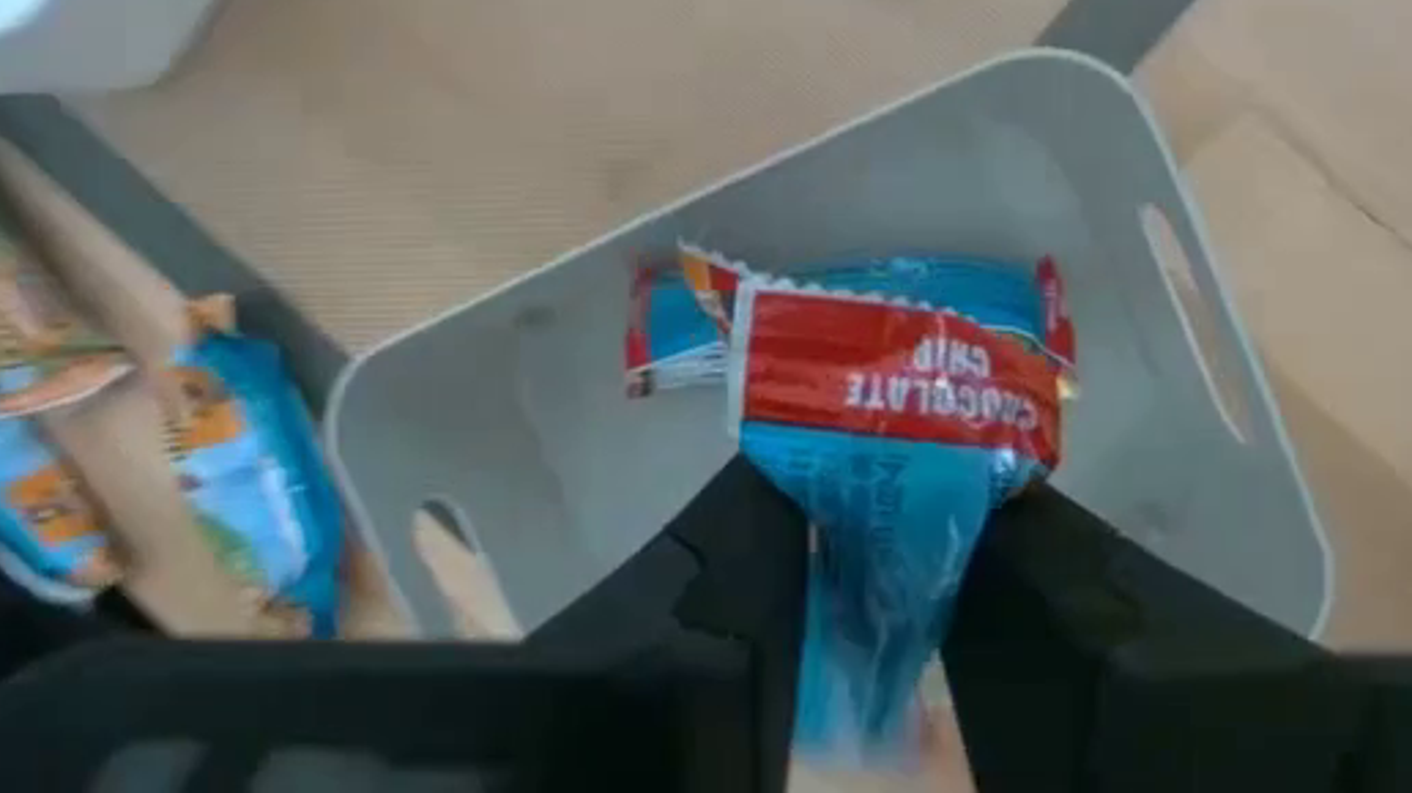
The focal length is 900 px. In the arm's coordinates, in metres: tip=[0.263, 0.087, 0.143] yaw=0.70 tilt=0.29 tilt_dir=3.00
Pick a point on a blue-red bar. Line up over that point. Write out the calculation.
Blue-red bar: pixel (885, 444)
Spot straight below the gripper: (867, 452)
Gap right in the picture ≈ 0.005 m
Gap up in the picture ≈ 0.012 m
Picture right, in the arm's axes = (cos(yaw), sin(yaw)) = (cos(0.70), sin(0.70)) = (0.765, 0.644)
Picture up, in the arm's axes = (-sin(yaw), cos(yaw)) = (-0.644, 0.765)
Move = gap right × picture right + gap up × picture up = 0.005 × (0.765, 0.644) + 0.012 × (-0.644, 0.765) = (-0.004, 0.012) m
New position = tip + move = (0.263, 0.087) + (-0.004, 0.012) = (0.259, 0.099) m
Length of the move = √((-0.004)² + 0.012²) = 0.013 m
Lined up before moving (within 0.02 m)? 0.013 < 0.02, so yes
